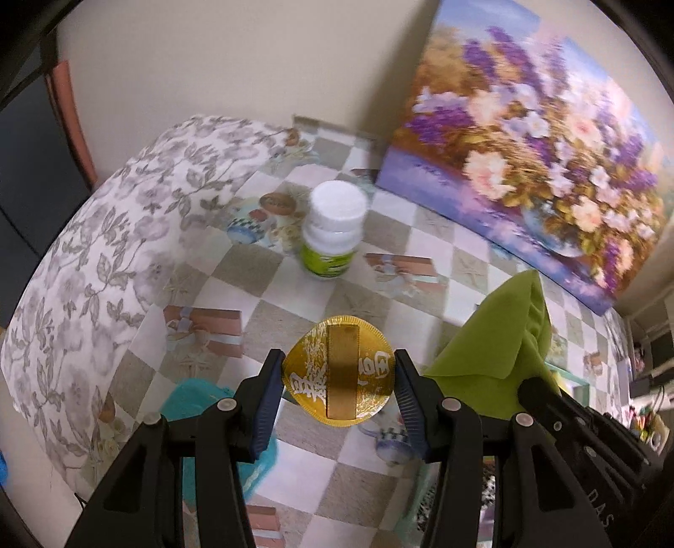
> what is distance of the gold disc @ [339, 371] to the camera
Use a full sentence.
The gold disc @ [339, 371] appears at a camera distance of 0.107 meters.
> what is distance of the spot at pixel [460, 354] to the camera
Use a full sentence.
The spot at pixel [460, 354] appears at a camera distance of 0.142 meters.
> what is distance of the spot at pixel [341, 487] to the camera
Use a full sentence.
The spot at pixel [341, 487] appears at a camera distance of 0.190 meters.
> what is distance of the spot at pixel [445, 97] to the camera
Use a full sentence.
The spot at pixel [445, 97] appears at a camera distance of 0.254 meters.
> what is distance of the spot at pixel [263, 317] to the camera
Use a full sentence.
The spot at pixel [263, 317] appears at a camera distance of 0.258 meters.
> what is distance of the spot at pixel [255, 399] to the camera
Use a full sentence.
The spot at pixel [255, 399] appears at a camera distance of 0.083 meters.
